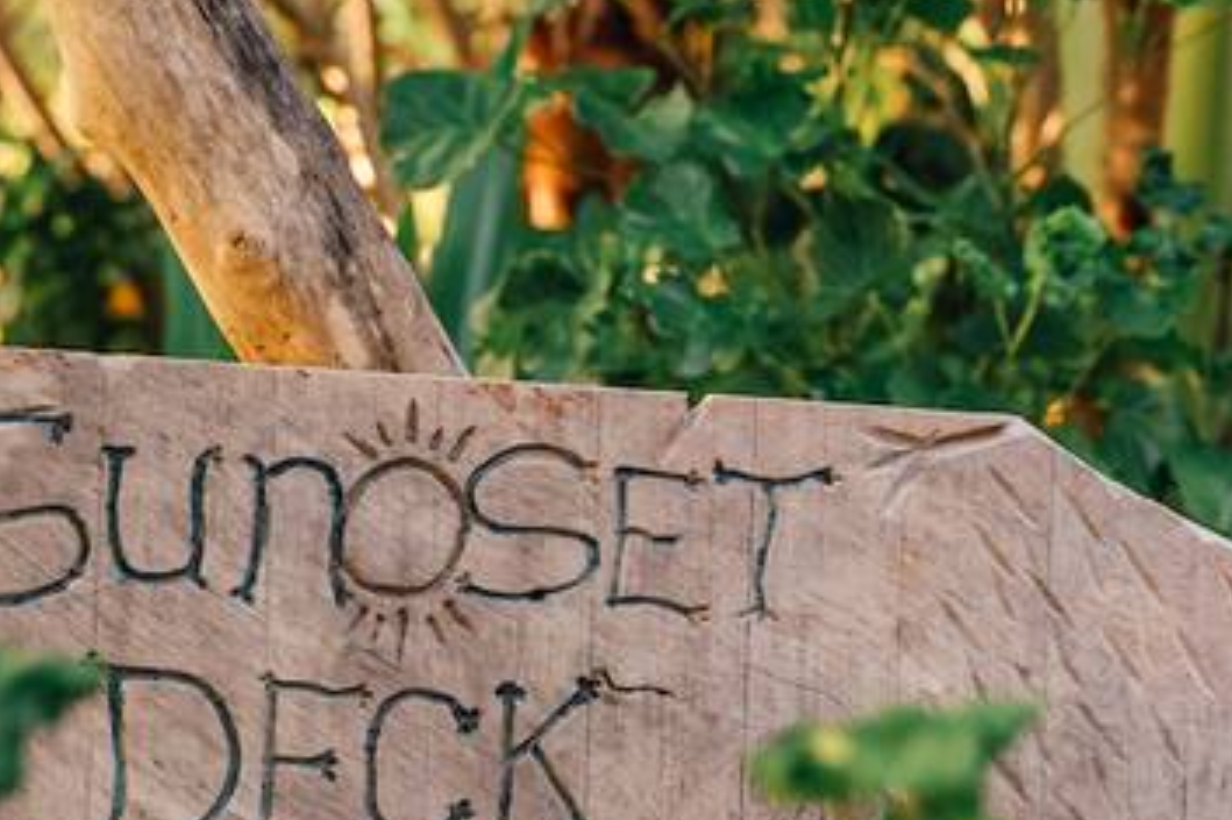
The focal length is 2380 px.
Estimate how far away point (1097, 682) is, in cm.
81.8
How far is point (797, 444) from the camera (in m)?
0.803
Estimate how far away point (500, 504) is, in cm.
78.8
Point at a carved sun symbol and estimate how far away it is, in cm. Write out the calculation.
Position in the image: (406, 528)
Opposite edges: (399, 657), (413, 403)
Size in the image = √((413 - 399)² + (657 - 403)²) = 254 px
Real size ≈ 8.4 cm
Distance = focal length × real size / size in the image = 2380 × 8.4 / 254 = 78.7 cm
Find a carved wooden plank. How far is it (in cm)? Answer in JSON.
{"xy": [354, 657], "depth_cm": 77.8}
